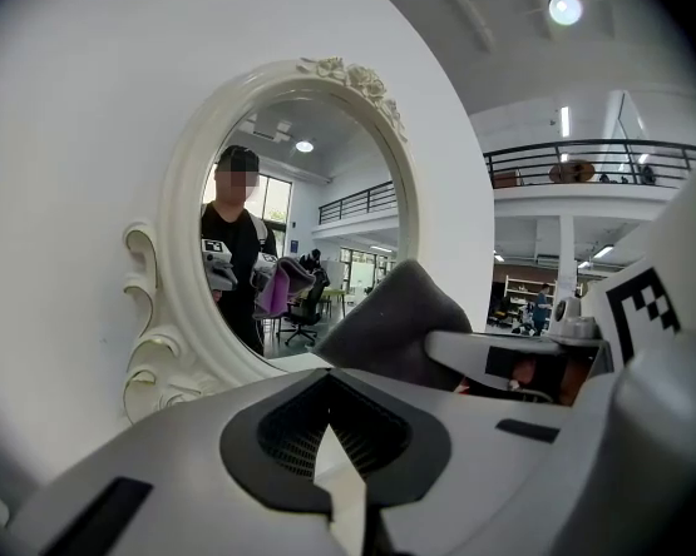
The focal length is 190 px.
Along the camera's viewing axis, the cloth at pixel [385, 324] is 6 in out.
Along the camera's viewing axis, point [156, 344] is 6 in out.
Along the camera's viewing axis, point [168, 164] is 6 in out.
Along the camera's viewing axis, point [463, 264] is 30 in out.
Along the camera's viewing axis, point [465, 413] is 2 in out.
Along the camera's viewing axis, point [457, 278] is 28 in out.
